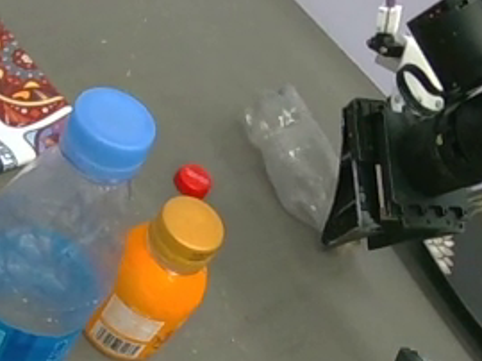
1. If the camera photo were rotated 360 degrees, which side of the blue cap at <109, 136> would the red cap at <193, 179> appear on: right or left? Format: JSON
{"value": "right"}
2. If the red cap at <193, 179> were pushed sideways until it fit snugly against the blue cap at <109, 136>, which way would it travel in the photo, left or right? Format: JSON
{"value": "left"}
